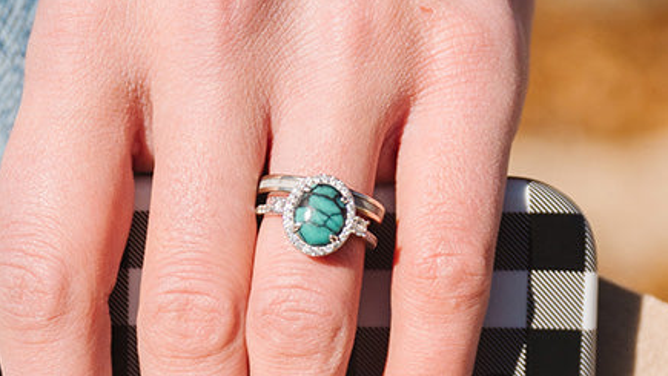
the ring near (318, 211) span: 1.9 centimeters.
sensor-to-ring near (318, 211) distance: 24.1 centimeters.
